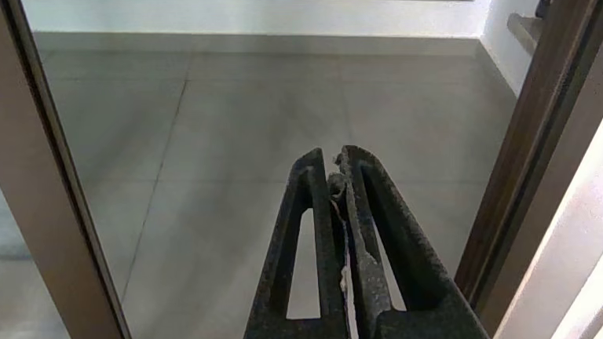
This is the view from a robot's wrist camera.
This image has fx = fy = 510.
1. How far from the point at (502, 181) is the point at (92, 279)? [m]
0.563 metres
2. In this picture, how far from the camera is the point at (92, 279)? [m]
0.700 metres
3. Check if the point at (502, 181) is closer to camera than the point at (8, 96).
no
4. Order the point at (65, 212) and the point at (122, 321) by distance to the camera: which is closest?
the point at (65, 212)
